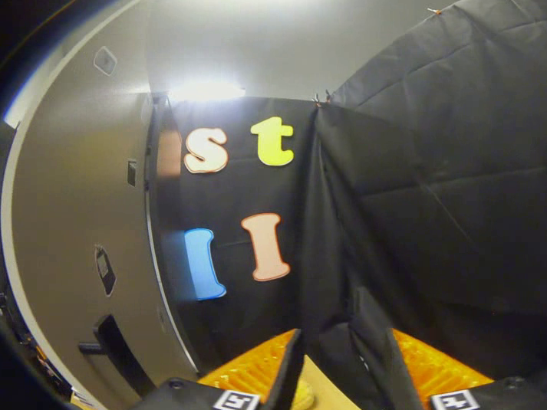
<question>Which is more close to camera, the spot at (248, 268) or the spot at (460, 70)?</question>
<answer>The spot at (460, 70)</answer>
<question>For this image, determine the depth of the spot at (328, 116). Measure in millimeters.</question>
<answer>Approx. 1045 mm</answer>
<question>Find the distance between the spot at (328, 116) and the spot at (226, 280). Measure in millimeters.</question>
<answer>Approx. 904 mm</answer>
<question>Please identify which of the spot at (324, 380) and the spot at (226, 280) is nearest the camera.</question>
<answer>The spot at (324, 380)</answer>
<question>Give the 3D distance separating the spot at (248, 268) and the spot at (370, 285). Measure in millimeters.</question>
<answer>Approx. 480 mm</answer>
